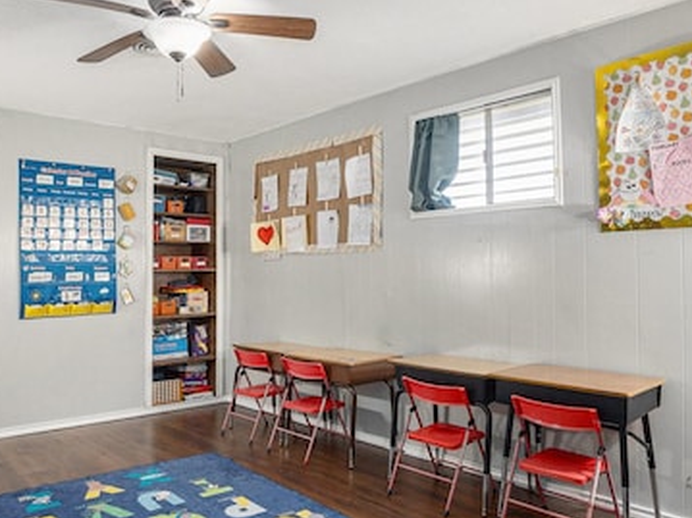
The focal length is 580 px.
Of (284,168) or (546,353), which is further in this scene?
(284,168)

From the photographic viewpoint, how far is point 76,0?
7.26 feet

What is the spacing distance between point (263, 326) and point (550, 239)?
2767 millimetres

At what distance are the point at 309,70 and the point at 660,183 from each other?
213 cm

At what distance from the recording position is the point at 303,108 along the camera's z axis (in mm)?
4697

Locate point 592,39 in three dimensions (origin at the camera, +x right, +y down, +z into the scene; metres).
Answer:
(1.29, -1.16, 3.27)

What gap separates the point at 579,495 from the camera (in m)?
3.16

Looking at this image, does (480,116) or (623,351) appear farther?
(480,116)

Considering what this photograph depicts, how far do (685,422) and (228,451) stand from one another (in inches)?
107

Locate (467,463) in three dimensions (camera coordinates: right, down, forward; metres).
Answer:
(0.75, 1.28, 3.66)

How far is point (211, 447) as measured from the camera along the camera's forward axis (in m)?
4.03

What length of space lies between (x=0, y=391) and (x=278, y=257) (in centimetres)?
246

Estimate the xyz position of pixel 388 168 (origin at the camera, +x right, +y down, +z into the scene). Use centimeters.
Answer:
(29, -64, 424)

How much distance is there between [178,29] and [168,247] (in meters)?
3.44

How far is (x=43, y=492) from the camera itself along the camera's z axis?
309 cm

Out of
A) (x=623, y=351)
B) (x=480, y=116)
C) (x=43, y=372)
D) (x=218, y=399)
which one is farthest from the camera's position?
(x=218, y=399)

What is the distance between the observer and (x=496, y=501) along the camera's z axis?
3178 millimetres

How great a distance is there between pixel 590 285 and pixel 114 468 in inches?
119

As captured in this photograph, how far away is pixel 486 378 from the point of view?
309 cm

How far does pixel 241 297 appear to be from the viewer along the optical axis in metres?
5.50

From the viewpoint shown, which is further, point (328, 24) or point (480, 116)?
point (480, 116)

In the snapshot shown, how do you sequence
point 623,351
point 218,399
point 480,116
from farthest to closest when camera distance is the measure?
1. point 218,399
2. point 480,116
3. point 623,351

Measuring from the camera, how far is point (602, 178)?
3.17m
